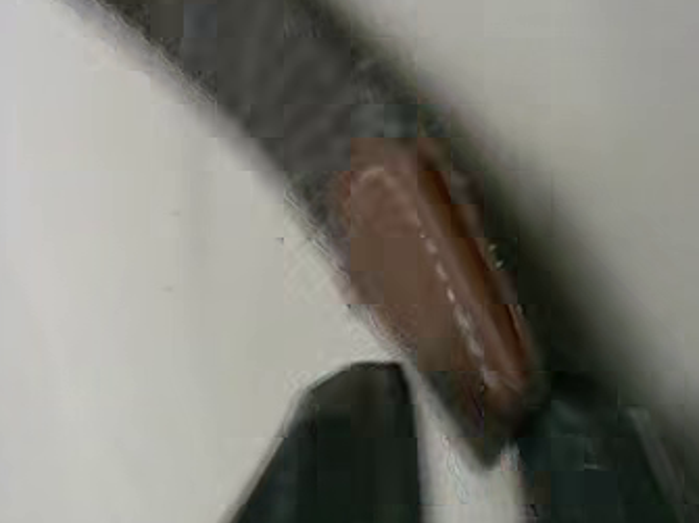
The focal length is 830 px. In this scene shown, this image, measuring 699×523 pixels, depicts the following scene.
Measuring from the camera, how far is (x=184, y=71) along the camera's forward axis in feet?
0.38

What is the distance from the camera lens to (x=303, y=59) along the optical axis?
104mm

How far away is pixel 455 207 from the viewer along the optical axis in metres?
0.09

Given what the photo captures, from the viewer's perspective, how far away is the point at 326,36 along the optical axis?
103 millimetres

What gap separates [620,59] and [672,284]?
0.02 meters

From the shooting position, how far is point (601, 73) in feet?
0.25

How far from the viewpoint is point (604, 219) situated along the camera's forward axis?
0.08m

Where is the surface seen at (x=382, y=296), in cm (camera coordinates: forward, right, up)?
(9.5, 0.4, -0.4)

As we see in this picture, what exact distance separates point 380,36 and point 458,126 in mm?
16

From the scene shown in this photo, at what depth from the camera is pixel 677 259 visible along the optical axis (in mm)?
76

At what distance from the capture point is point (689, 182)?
73 millimetres

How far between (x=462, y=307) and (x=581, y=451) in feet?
0.07

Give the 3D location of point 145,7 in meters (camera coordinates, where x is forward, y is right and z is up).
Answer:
(0.120, -0.028, 0.035)

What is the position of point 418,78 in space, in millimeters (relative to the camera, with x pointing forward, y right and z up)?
(94, 8, 20)

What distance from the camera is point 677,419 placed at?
8.0 cm
